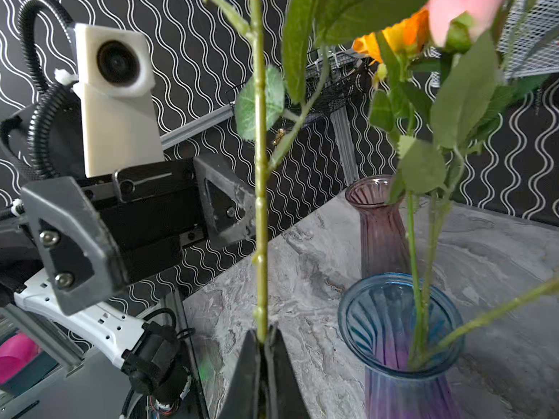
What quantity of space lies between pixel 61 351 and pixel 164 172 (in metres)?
0.716

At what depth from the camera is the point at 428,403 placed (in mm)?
238

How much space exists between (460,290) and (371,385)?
308 mm

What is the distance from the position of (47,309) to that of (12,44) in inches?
19.05

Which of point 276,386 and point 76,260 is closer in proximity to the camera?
point 276,386

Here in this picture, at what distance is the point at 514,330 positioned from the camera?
39.2cm

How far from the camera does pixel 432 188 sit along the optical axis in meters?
0.198

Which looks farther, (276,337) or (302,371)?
(302,371)

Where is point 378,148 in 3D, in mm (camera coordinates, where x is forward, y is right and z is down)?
(831, 330, -192)

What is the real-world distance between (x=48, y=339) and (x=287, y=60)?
31.25 inches

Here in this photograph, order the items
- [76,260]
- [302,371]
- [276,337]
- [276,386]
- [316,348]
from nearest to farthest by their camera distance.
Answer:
[276,386]
[276,337]
[76,260]
[302,371]
[316,348]

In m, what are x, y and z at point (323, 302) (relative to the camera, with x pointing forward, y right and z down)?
(0.538, 0.095, 0.191)

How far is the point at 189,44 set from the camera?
1.919 feet

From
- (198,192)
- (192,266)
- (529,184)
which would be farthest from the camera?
(192,266)

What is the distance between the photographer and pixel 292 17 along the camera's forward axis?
84 mm

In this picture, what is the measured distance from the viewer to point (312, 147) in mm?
867

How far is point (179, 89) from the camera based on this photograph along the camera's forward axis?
59.8 cm

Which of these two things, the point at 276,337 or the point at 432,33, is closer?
the point at 276,337

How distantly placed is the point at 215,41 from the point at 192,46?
6.4 cm

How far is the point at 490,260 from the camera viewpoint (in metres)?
0.499

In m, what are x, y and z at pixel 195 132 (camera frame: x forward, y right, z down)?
(0.626, -0.224, -0.190)

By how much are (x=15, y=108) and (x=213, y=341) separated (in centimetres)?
62.1

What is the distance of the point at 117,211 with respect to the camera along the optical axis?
0.138 metres
